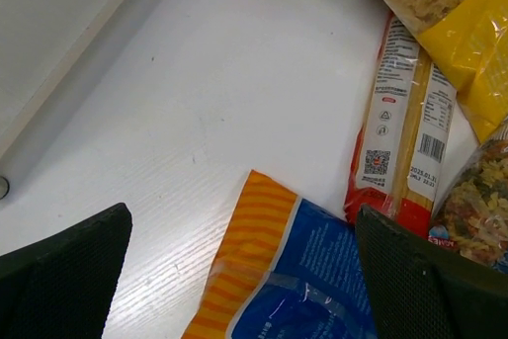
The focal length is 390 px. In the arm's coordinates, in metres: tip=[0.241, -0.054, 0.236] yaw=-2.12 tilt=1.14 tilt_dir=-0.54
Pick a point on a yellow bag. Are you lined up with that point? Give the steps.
Yellow bag: pixel (483, 0)
Going straight down, the gripper lands at: (251, 241)
Gap right in the picture ≈ 0.199 m
Gap up in the picture ≈ 0.202 m
Picture right, in the arm's axes = (cos(yaw), sin(yaw)) = (cos(-2.12), sin(-2.12)) = (-0.522, -0.853)
Picture up, in the arm's axes = (-sin(yaw), cos(yaw)) = (0.853, -0.522)
Move = gap right * picture right + gap up * picture up = 0.199 * (-0.522, -0.853) + 0.202 * (0.853, -0.522) = (0.068, -0.275) m
Goal = tip + move = (0.241, -0.054) + (0.068, -0.275) = (0.309, -0.329) m
Distance to move = sqrt(0.068^2 + (-0.275)^2) = 0.283 m
Lined up (within 0.02 m)? 0.283 >= 0.02, so no
